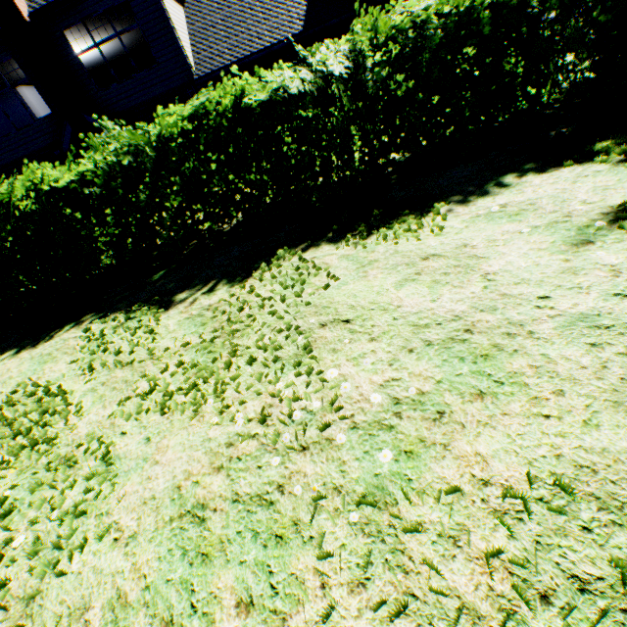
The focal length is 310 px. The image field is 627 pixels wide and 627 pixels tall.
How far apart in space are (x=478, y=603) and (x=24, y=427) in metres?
4.59

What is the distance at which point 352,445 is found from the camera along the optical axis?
2.08 metres

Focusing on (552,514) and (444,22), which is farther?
(444,22)

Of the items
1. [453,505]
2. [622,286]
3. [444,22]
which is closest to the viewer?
[453,505]

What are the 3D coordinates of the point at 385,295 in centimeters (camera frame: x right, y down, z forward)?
(73, -18, 316)

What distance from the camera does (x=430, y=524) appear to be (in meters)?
1.62

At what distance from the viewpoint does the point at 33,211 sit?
582 centimetres

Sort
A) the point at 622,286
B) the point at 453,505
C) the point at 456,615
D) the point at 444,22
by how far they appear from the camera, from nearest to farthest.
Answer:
1. the point at 456,615
2. the point at 453,505
3. the point at 622,286
4. the point at 444,22

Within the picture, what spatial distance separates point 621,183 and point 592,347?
2565 millimetres

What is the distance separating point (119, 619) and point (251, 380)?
1.69 m

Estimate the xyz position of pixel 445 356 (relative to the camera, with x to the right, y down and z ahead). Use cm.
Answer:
(99, 32, 234)

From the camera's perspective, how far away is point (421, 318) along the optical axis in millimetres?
2723

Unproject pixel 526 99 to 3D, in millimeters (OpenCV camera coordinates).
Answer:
(3571, -3587, 5254)

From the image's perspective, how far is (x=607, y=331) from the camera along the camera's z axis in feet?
6.72

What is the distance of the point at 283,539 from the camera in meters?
1.79

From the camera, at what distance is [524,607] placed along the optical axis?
1.31 metres

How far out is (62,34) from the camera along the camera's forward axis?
11648 millimetres

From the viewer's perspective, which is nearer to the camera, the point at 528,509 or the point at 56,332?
the point at 528,509

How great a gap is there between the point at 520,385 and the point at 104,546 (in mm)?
2992

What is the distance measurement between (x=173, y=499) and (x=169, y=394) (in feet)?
4.19

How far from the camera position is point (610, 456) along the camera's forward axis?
157cm

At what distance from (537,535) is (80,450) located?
3.81 metres

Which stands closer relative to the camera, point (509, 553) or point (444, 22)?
point (509, 553)
